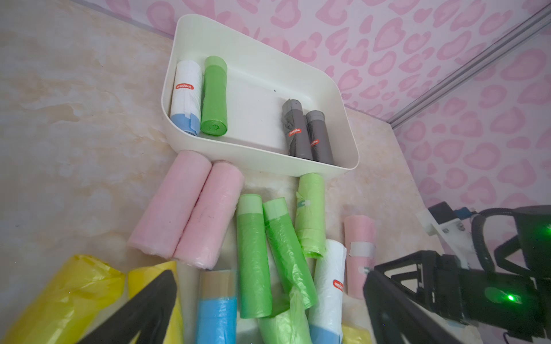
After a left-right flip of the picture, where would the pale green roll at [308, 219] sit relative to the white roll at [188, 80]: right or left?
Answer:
Left.
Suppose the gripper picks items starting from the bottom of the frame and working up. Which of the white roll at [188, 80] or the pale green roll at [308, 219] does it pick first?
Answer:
The pale green roll.
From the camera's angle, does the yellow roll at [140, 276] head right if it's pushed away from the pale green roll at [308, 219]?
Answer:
No.
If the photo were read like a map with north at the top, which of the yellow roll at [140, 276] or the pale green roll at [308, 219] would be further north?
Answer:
The pale green roll.
